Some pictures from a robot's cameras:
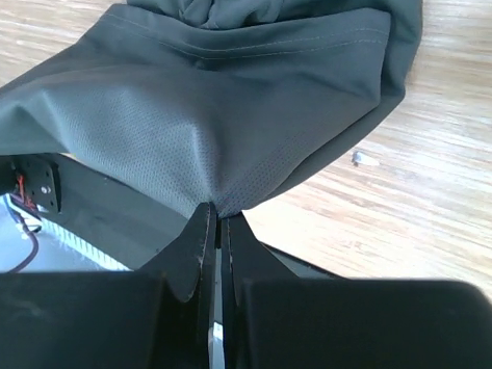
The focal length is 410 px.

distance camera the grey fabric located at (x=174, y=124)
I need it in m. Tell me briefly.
Around 0.151 m.
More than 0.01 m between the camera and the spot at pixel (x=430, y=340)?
Yes.
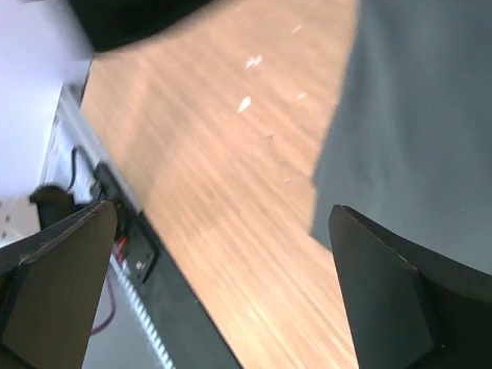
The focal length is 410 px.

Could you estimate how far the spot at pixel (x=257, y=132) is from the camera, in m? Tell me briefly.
The spot at pixel (x=257, y=132) sits about 0.393 m away.
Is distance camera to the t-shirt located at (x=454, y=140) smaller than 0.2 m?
No.
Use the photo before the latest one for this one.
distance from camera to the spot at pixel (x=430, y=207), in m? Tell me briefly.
Approximately 0.248 m.
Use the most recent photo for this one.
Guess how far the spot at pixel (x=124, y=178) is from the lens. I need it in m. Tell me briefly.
That's 0.587 m.
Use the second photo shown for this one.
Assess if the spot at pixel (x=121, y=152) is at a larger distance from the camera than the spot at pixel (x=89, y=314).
Yes.
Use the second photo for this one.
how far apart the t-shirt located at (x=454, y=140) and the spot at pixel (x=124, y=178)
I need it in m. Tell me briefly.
I'd say 0.454 m.
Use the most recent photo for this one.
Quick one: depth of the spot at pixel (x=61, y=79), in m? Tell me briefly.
It's 0.726 m away.
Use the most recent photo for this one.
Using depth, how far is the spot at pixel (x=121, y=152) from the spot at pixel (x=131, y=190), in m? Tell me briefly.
Close to 0.061 m.
